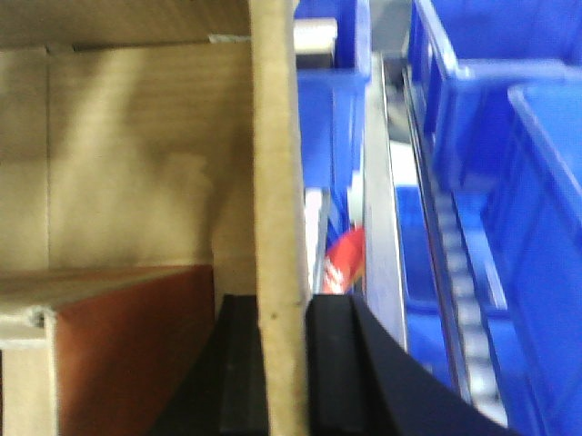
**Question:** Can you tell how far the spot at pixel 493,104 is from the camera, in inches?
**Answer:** Roughly 20.7 in

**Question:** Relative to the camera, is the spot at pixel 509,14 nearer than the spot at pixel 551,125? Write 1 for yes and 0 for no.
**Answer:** 0

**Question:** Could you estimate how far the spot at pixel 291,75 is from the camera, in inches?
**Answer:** Roughly 3.4 in

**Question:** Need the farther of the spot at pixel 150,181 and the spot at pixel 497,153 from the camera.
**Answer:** The spot at pixel 497,153

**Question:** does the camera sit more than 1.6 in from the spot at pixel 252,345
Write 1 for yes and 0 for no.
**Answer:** 1

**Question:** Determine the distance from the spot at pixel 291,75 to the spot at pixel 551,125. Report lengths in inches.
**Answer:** Roughly 19.8 in

